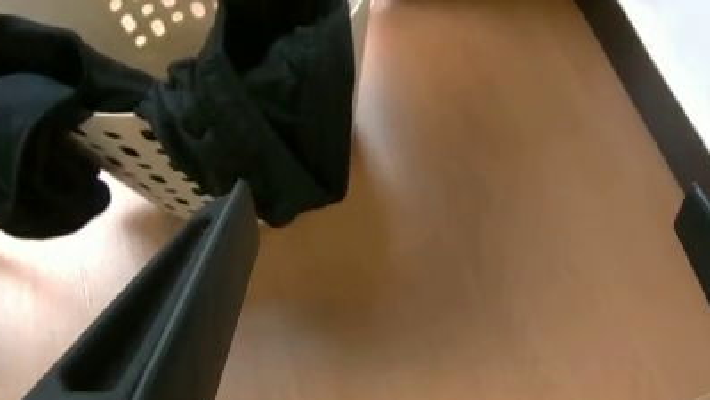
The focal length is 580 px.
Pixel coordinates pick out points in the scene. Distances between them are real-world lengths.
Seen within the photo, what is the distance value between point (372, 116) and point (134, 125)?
416 mm

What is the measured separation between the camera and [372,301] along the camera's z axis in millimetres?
729

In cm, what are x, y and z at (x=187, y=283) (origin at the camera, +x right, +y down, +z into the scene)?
(-4.0, 2.0, 14.4)

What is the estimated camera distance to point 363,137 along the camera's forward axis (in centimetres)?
83.3

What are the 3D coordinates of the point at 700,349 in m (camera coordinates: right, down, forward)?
(0.434, 0.187, 0.665)

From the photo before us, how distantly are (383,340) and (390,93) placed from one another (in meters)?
0.365

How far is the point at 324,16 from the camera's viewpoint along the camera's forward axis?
1.617ft

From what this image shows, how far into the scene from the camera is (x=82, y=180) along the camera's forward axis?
54.4 cm

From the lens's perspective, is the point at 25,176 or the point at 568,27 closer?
the point at 25,176

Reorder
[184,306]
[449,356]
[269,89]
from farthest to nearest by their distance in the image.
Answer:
1. [449,356]
2. [269,89]
3. [184,306]

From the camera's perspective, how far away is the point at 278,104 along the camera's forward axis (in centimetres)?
46.8

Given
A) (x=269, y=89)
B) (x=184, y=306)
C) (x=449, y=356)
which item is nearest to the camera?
(x=184, y=306)

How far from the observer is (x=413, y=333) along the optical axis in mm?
707

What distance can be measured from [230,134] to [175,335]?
13.49 inches

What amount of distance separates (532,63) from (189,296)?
824mm

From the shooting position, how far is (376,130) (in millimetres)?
835

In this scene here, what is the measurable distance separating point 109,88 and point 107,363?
430 mm

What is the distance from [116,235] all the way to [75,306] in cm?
10.0

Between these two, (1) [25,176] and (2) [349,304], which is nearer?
(1) [25,176]

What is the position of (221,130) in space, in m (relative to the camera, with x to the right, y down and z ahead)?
(-0.099, -0.052, 0.457)

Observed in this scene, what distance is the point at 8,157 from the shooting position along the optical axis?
48.5 cm

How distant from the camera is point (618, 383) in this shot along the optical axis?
657 mm

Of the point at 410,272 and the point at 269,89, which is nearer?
the point at 269,89
